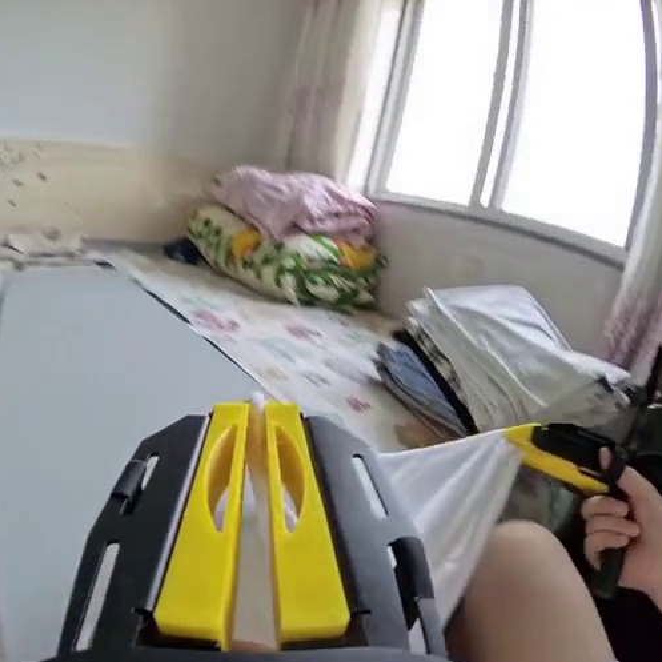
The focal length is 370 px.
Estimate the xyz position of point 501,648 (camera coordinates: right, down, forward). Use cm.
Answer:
(34.8, 54.7, 49.6)

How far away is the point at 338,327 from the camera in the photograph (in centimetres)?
222.5

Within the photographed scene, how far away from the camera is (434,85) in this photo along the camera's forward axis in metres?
2.962

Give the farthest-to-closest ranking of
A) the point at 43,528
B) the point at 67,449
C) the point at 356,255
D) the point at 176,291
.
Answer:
the point at 356,255, the point at 176,291, the point at 67,449, the point at 43,528

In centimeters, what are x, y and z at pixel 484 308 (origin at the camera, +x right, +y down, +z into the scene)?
(52.5, -8.8, 125.4)

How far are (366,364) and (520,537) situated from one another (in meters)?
1.050

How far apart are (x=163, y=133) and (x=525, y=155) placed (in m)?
2.972

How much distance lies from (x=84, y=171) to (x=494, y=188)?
3.252 metres

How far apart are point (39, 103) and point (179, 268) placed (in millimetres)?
1999

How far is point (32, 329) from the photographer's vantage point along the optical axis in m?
1.010

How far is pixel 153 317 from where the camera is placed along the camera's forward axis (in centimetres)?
140.4

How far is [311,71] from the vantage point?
318.0 centimetres

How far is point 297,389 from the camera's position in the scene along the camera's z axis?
117.4cm

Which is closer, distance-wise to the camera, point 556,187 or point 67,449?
point 67,449

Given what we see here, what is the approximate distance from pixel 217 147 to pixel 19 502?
3.657m

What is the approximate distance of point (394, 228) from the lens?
284.9cm

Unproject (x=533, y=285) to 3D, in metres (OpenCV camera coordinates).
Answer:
(1.212, -0.298, 2.117)

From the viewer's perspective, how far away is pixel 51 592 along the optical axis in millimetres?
307

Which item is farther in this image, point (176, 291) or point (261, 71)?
point (261, 71)

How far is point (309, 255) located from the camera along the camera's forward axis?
2.415 meters

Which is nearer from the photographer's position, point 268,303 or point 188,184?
point 268,303

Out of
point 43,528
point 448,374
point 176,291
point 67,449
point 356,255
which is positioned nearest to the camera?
point 43,528

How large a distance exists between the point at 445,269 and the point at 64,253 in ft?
8.890
